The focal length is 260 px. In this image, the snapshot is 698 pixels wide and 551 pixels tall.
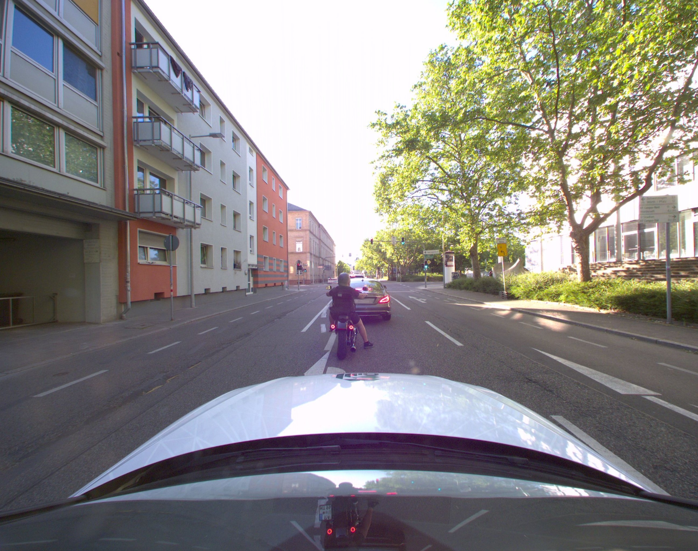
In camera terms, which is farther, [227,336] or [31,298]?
[31,298]

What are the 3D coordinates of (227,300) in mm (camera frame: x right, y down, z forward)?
(-8284, 1698, 17165)

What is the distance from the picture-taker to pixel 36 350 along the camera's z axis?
5.91m

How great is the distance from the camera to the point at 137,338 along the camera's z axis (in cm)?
732

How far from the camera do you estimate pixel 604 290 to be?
32.6 ft

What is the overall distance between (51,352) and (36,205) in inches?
166

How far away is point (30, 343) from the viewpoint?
6.34m

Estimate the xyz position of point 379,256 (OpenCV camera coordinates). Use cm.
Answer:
(693, -454, 7047)

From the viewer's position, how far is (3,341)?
643cm

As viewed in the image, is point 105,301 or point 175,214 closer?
point 105,301

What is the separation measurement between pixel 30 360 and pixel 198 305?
8.94 m

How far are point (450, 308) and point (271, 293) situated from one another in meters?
17.5

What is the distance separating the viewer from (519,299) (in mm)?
13828

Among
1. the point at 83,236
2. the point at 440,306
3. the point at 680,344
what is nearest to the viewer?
the point at 680,344

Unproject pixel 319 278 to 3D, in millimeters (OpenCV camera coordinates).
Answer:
(-7940, 1114, 60242)

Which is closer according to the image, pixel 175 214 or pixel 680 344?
pixel 680 344

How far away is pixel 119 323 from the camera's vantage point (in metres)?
8.99

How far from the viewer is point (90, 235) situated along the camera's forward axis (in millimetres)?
8913

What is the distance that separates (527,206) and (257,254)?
2056 centimetres

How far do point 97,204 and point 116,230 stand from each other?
1893 millimetres

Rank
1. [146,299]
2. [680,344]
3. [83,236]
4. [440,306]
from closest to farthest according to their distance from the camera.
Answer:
[680,344], [83,236], [146,299], [440,306]

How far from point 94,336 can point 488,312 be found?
1299 cm

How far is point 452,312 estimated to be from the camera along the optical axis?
10.5 metres
